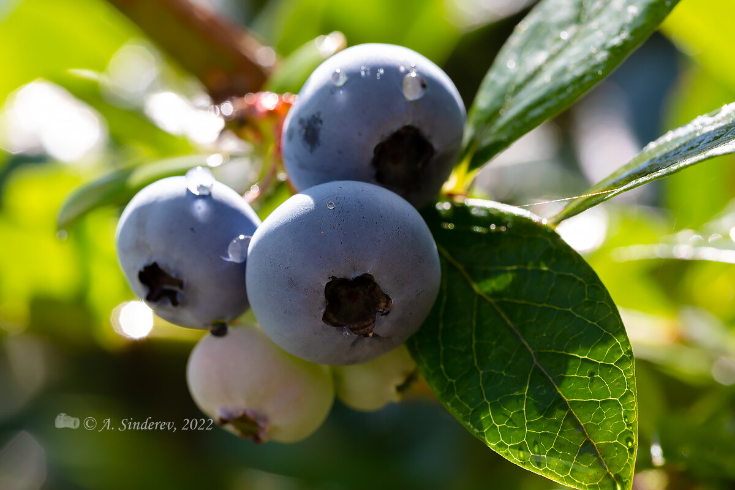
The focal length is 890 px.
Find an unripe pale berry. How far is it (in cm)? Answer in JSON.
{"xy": [258, 387], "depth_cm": 8.0}
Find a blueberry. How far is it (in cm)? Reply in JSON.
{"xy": [342, 272], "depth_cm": 6.7}
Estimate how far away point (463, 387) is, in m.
0.074
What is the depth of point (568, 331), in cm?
7.2
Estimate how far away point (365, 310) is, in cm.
6.9
